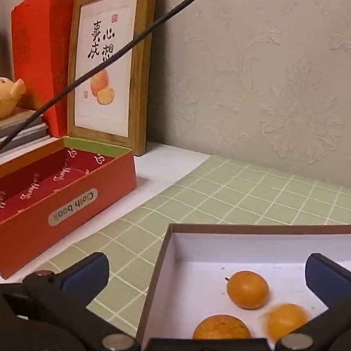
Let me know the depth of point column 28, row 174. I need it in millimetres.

Approximately 459 mm.

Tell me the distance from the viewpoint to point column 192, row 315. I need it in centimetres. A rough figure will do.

Approximately 23 cm.

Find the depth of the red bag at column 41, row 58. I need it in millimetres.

Approximately 648 mm.

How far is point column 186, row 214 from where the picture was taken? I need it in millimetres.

Approximately 364 mm.

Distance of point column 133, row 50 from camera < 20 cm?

No.

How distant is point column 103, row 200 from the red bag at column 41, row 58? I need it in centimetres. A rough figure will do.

Approximately 47 cm.

